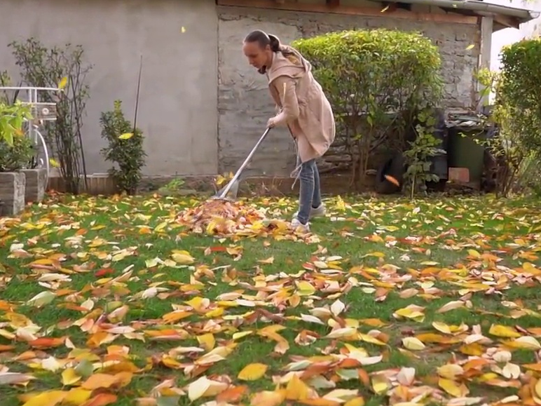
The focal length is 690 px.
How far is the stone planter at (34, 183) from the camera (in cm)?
670.3
